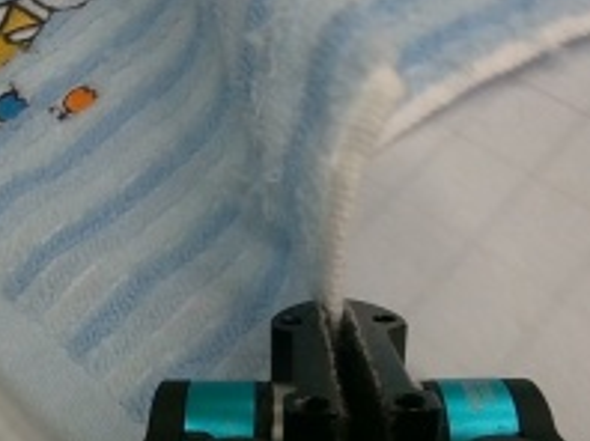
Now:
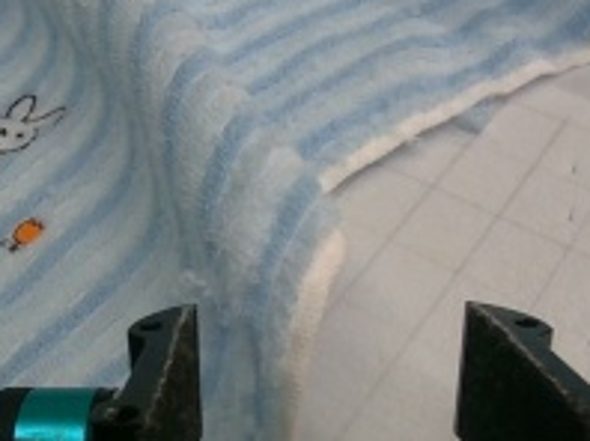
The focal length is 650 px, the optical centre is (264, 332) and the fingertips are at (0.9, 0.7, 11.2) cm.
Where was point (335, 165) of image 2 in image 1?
[458, 71]
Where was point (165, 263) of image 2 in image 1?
[231, 144]
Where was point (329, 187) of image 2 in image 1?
[446, 99]
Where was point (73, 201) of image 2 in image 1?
[132, 69]
